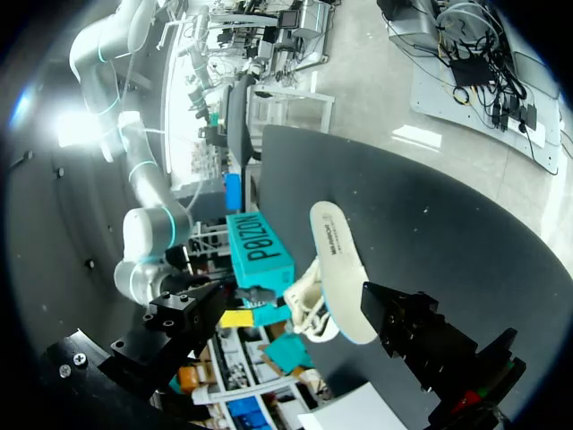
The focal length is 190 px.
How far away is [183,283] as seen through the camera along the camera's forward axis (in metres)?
0.255

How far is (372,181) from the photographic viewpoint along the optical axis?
0.828 ft

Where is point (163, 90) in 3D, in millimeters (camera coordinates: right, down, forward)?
(-3363, -3401, 3180)

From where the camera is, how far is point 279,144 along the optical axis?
56.1 centimetres

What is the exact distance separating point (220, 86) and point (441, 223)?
527.3 centimetres

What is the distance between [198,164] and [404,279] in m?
5.612

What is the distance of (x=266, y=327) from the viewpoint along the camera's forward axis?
7.415ft

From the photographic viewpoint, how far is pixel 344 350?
1.170 feet

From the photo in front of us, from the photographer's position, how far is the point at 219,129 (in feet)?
13.305

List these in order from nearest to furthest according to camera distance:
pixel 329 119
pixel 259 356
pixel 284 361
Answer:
pixel 329 119, pixel 284 361, pixel 259 356

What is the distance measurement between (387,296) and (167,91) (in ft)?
18.771

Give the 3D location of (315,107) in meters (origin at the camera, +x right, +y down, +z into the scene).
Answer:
(0.216, -1.028, 1.510)

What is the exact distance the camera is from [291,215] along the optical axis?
53.8cm

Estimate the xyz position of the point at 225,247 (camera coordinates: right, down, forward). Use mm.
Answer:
(-1510, 622, 4068)

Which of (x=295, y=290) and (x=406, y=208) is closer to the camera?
(x=406, y=208)

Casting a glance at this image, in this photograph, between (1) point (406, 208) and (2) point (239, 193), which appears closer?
(1) point (406, 208)

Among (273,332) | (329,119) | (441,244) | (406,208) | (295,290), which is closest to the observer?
(441,244)

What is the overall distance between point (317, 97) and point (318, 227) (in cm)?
136.7

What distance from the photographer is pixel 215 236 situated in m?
4.032

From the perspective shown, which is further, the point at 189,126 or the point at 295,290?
the point at 189,126

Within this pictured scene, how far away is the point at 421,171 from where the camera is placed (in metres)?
0.178

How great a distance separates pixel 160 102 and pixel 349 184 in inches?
218.49

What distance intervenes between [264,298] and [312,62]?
191.3 cm
